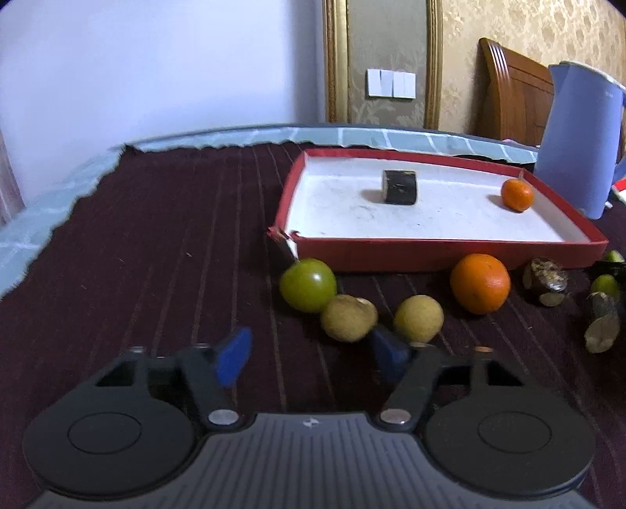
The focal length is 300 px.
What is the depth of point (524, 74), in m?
0.776
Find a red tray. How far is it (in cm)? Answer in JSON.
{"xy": [430, 257], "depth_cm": 18.9}
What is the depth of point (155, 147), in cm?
56.2
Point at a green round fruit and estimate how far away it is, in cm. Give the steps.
Location: (308, 285)
Opposite edges: (289, 305), (328, 266)
Size in pixels = sqrt((328 - 289)**2 + (305 - 266)**2) = 55 px
Physical size ~ 3.3 cm
Distance = focal length * physical size / size in pixels = 300 * 3.3 / 55 = 18.0 cm
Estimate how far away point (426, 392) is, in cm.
6.9
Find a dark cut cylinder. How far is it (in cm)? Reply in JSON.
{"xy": [399, 187], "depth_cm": 27.6}
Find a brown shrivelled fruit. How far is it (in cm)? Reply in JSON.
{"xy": [546, 281], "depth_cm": 16.6}
